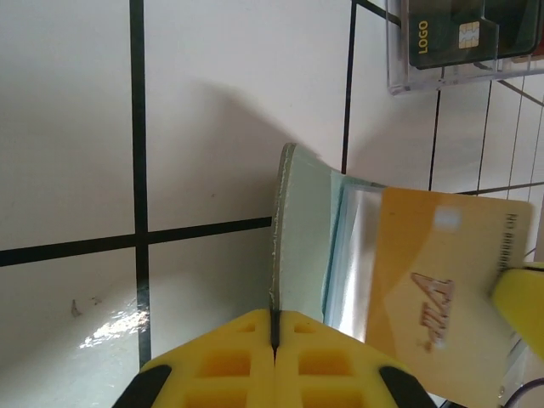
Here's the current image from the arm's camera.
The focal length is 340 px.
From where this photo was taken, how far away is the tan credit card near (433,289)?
About 0.148 m.
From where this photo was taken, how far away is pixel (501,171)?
About 0.338 m.
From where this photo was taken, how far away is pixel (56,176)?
About 0.086 m.
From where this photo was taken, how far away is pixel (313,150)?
About 0.149 m.
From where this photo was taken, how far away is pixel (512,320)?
About 0.120 m.
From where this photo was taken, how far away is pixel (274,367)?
About 0.063 m.
